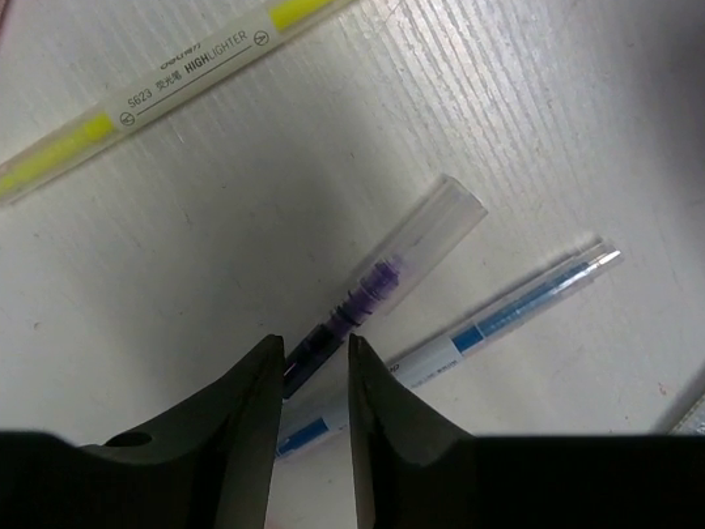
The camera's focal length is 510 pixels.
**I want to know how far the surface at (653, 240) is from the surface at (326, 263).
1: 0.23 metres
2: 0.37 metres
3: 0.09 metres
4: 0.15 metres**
3

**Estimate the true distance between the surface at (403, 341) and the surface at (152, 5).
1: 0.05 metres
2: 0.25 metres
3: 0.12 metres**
3

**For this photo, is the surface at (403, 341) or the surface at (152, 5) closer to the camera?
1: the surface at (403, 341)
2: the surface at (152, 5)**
2

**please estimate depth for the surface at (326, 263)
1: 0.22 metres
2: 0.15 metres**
2

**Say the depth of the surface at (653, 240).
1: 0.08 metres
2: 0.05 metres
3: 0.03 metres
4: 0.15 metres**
4

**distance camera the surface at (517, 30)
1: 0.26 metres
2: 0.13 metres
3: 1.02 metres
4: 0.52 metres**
2

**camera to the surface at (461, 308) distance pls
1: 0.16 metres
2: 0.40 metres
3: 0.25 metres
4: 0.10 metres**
1

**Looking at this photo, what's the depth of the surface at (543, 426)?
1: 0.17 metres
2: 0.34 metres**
1

